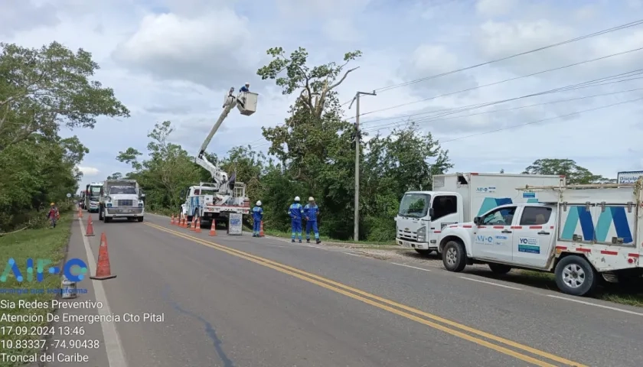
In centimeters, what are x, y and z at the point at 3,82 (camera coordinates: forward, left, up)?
(2597, 1728, 547)

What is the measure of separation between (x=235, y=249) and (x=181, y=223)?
14.9 metres

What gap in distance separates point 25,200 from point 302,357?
1160 inches

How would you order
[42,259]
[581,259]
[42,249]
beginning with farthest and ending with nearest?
[42,249] > [42,259] > [581,259]

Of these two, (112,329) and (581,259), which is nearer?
(112,329)

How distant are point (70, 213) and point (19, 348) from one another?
48.3 metres

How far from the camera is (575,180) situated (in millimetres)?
38562

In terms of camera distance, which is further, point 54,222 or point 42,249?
point 54,222

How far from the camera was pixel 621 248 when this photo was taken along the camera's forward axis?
28.0 feet

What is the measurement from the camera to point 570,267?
30.4 feet

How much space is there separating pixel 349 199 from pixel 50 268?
68.6 ft

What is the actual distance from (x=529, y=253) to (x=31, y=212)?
3747cm

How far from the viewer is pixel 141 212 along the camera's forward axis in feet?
97.3

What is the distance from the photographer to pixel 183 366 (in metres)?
4.77

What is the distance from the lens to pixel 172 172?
63.7 meters

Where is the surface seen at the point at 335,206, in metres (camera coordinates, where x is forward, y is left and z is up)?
(30.67, -0.91, -1.45)

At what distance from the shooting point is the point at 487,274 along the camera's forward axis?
462 inches

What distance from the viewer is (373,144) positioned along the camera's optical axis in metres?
29.2

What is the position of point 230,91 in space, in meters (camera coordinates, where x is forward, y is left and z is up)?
(24.98, 4.74, 4.82)

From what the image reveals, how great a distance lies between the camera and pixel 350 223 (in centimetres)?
3066

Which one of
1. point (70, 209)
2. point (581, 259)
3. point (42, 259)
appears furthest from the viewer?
point (70, 209)

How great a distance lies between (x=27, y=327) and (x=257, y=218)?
15.8m
